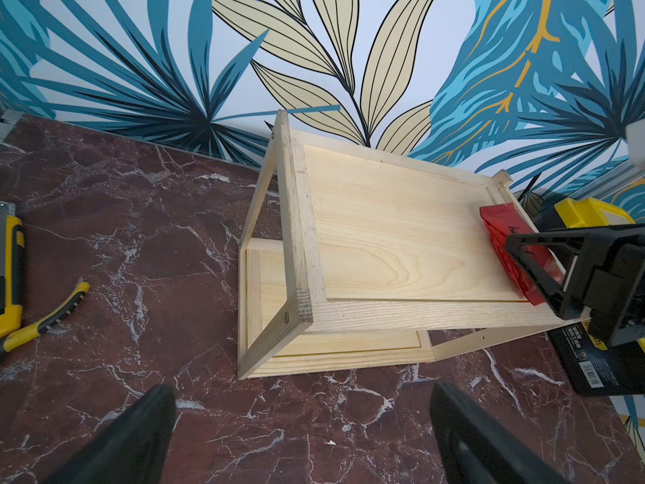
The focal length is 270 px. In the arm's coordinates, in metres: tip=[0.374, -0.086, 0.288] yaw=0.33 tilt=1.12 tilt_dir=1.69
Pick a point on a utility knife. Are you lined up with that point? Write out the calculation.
Utility knife: pixel (1, 268)
Where the gripper would land if lowered straight down: (209, 427)
Offset right in the picture ≈ -0.246 m
Offset up in the picture ≈ 0.134 m
Picture right, in the arm's axes = (cos(yaw), sin(yaw)) = (cos(0.33), sin(0.33)) = (0.946, 0.324)
Picture up, in the arm's axes = (-sin(yaw), cos(yaw)) = (-0.324, 0.946)
Move = offset right × picture right + offset up × picture up = -0.246 × (0.946, 0.324) + 0.134 × (-0.324, 0.946) = (-0.276, 0.047) m
Target = tip + move = (0.374, -0.086) + (-0.276, 0.047) = (0.098, -0.039) m
Distance to move = √((-0.276)² + 0.047²) = 0.280 m
Lined up (within 0.02 m)? 0.280 ≥ 0.02, so no
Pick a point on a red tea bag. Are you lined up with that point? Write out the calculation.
Red tea bag: pixel (496, 229)
Where the gripper would land if lowered straight down: (209, 427)
Offset right in the picture ≈ 0.230 m
Offset up in the picture ≈ 0.155 m
Picture right, in the arm's axes = (cos(yaw), sin(yaw)) = (cos(0.33), sin(0.33)) = (0.946, 0.324)
Picture up, in the arm's axes = (-sin(yaw), cos(yaw)) = (-0.324, 0.946)
Move = offset right × picture right + offset up × picture up = 0.230 × (0.946, 0.324) + 0.155 × (-0.324, 0.946) = (0.167, 0.221) m
Target = tip + move = (0.374, -0.086) + (0.167, 0.221) = (0.541, 0.135) m
Distance to move = √(0.167² + 0.221²) = 0.277 m
Lined up (within 0.02 m)? 0.277 ≥ 0.02, so no
